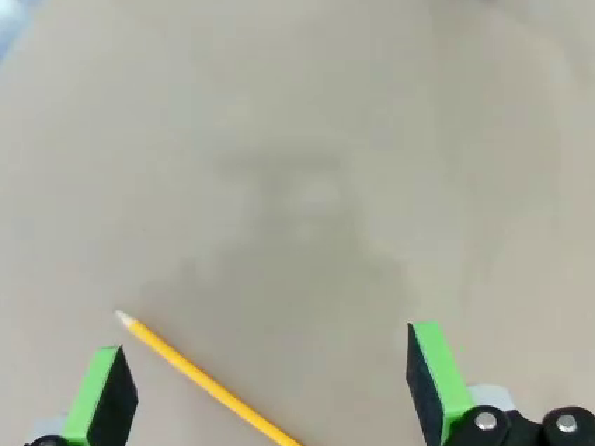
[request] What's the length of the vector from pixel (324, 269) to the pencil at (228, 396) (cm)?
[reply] 10.2 centimeters
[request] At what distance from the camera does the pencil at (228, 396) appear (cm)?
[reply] 31.2 centimeters
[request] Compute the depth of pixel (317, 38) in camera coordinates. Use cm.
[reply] 31.0 centimeters
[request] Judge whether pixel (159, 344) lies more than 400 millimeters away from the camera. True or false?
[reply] false
